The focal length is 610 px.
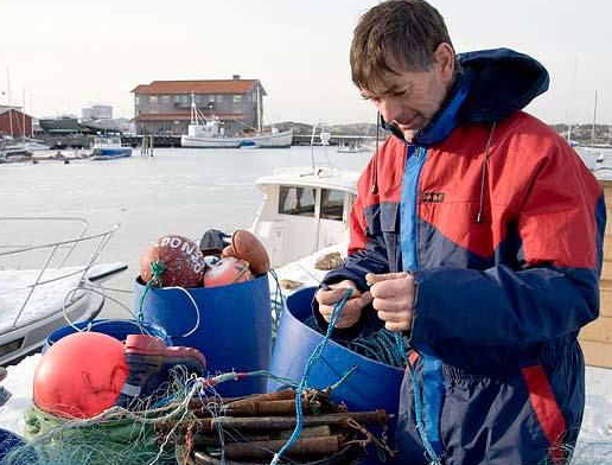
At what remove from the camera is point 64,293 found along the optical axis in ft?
27.0

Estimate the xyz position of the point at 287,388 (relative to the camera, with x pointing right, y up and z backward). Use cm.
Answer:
(-6, -54, -210)

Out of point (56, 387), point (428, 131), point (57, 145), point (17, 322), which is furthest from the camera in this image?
point (57, 145)

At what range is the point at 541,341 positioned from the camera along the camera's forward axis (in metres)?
1.45

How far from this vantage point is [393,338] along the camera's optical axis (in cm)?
258

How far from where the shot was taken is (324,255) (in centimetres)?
886

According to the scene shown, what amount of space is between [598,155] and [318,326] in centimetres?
3371

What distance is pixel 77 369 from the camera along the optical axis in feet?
6.42

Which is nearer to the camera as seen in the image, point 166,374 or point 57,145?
point 166,374

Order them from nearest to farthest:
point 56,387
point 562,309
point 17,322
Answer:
point 562,309 → point 56,387 → point 17,322

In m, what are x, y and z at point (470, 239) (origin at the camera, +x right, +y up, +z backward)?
(0.43, -0.02, -1.60)

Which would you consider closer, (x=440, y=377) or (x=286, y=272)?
(x=440, y=377)

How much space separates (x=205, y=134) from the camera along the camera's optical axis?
70.5 m

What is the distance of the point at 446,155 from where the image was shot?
5.48ft

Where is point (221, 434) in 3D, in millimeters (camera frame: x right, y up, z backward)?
(-233, -556, -1651)

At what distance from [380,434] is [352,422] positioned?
0.20m

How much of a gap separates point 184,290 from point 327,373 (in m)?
0.92

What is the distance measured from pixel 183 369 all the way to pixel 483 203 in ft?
3.92

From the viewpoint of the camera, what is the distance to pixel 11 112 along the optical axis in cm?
7009

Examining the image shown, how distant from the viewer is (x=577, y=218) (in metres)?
1.43

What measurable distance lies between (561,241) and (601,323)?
3.64 meters

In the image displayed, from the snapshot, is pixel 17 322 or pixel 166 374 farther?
pixel 17 322

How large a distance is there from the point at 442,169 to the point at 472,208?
145 millimetres
